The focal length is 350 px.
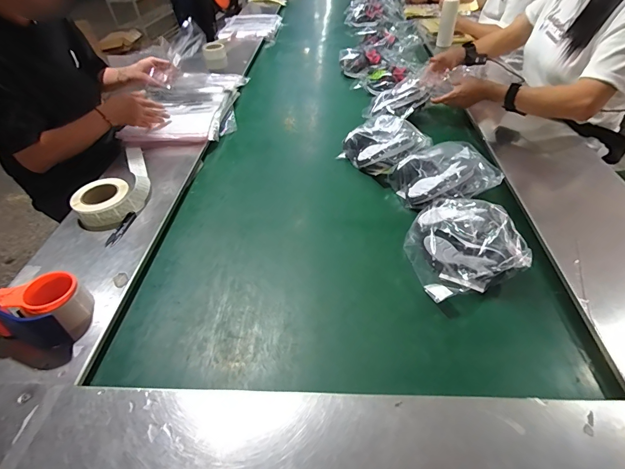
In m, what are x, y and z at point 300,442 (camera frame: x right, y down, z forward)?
(-0.016, 0.270, 0.454)

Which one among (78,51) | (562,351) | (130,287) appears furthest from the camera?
(78,51)

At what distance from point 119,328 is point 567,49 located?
3.987ft

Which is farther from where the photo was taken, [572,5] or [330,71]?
[330,71]

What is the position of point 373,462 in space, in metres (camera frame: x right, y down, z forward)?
(0.075, 0.280, 0.429)

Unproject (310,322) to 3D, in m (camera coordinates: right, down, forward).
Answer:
(-0.004, 0.154, 0.608)

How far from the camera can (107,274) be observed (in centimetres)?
69.0

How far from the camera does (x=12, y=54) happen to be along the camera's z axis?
2.798 feet

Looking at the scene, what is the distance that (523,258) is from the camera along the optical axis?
581mm

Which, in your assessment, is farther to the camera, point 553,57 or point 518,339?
point 553,57

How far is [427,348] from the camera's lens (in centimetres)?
56.5

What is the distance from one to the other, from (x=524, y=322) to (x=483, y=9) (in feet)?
5.31

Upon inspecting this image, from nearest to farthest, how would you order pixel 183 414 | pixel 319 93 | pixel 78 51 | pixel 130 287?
1. pixel 183 414
2. pixel 130 287
3. pixel 78 51
4. pixel 319 93

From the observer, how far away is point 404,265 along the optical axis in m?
0.68

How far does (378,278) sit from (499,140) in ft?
2.17

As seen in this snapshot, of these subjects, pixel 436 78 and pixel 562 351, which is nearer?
pixel 562 351

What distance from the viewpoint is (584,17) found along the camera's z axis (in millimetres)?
861

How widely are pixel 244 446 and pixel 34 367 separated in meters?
0.38

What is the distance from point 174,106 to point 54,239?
59.2cm

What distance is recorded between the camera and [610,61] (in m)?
0.79

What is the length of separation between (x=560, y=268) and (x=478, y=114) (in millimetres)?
969

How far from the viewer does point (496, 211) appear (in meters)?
0.65

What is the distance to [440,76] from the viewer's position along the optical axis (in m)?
1.14
